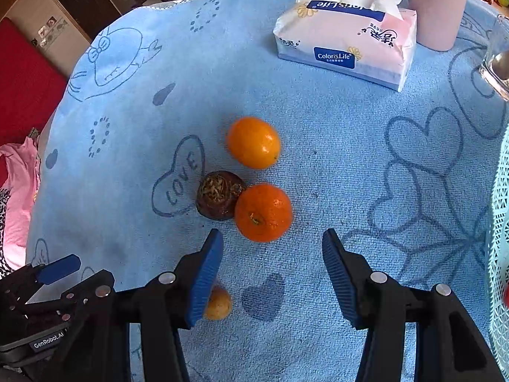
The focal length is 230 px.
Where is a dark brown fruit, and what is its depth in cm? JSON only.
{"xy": [218, 195], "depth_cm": 16.2}
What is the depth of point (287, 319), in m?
0.137
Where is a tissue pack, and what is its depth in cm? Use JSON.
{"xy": [345, 42], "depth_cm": 15.6}
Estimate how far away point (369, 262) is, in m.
0.135
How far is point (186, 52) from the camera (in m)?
0.272
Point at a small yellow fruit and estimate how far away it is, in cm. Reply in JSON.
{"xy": [218, 304], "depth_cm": 13.6}
